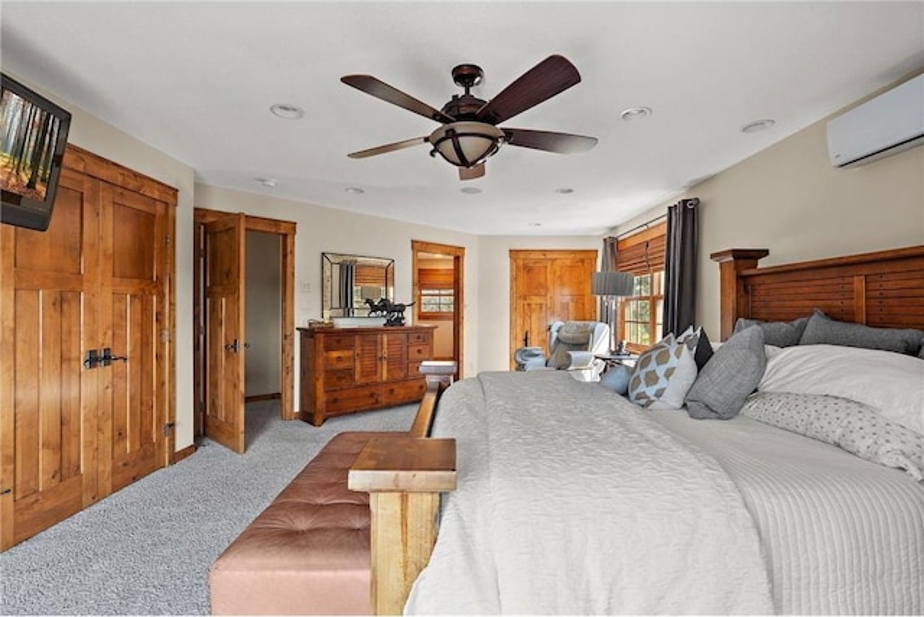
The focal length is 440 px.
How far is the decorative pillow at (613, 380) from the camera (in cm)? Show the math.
Edges: (623, 364), (617, 394)
True size ≈ 16.7 cm
Size in the image = sqrt((623 - 617)^2 + (394 - 364)^2) = 31 px
Depth = focal length * true size / size in the image = 440 * 16.7 / 31 = 237.0 cm
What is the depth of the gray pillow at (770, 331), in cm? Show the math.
Edges: (734, 332), (803, 332)
True size ≈ 36.7 cm
Size in the image = 803 - 734 = 69 px
Depth = focal length * true size / size in the image = 440 * 36.7 / 69 = 234.0 cm
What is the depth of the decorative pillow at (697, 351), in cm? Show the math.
Edges: (687, 328), (707, 362)
True size ≈ 20.2 cm
Size in the image = sqrt((707 - 687)^2 + (362 - 328)^2) = 39 px
Depth = focal length * true size / size in the image = 440 * 20.2 / 39 = 227.9 cm
